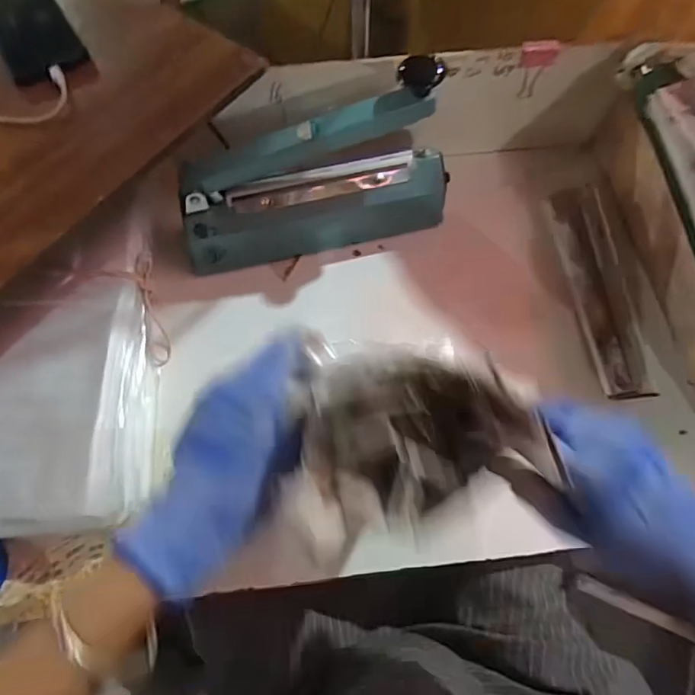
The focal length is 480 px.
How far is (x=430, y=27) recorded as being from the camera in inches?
48.26

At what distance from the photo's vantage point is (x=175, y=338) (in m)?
0.545

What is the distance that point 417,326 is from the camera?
1.837ft

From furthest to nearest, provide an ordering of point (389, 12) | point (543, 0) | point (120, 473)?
point (389, 12) > point (543, 0) > point (120, 473)

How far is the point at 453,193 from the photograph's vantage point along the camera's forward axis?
0.632m

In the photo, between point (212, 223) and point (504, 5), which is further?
point (504, 5)

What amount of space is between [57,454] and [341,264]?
1.179ft

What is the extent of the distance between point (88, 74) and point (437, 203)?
1.326 ft

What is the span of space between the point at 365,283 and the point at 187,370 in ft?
0.759

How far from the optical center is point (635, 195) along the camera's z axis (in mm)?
588

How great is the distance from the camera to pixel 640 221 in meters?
0.585

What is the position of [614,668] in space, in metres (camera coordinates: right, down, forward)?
(0.249, 0.299, 0.450)

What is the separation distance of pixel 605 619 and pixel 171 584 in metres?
0.962

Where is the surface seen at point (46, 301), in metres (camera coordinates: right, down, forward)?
(-0.314, -0.048, 0.503)

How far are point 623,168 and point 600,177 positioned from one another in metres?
0.032

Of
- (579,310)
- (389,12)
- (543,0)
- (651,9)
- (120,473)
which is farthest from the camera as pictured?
(389,12)

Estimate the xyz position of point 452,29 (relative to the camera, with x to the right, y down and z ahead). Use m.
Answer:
(0.264, -0.802, 1.217)

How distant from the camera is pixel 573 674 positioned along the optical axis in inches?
16.98

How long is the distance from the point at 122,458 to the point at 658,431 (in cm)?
53.6

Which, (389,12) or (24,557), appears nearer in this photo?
(24,557)

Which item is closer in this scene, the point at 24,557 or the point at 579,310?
the point at 24,557

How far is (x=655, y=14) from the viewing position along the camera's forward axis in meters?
0.646

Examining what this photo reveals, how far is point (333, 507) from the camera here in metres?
0.227
